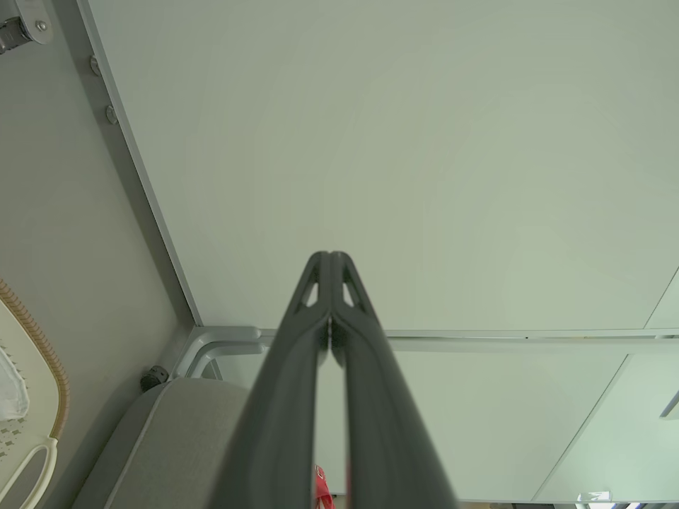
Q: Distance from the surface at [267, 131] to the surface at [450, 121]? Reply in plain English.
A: The segment joining the surface at [450, 121] and the surface at [267, 131] has a length of 326 millimetres.
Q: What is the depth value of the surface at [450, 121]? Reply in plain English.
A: The estimated depth of the surface at [450, 121] from the camera is 592 millimetres.
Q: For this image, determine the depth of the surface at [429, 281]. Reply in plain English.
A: The distance between the lens and the surface at [429, 281] is 800 millimetres.
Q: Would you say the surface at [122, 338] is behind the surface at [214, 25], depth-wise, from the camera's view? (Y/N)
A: Y
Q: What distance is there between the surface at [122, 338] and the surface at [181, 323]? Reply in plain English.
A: Between the surface at [122, 338] and the surface at [181, 323], the distance is 240 millimetres.
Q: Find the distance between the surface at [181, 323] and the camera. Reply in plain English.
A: The distance from the camera to the surface at [181, 323] is 954 millimetres.
